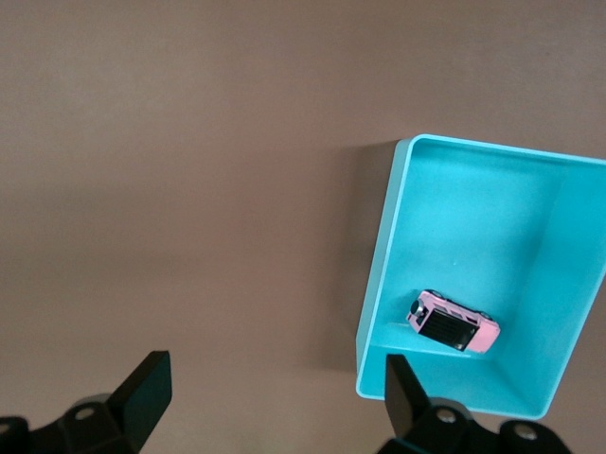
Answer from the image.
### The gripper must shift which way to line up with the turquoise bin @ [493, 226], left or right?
right

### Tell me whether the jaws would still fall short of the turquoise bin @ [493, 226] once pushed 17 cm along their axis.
yes

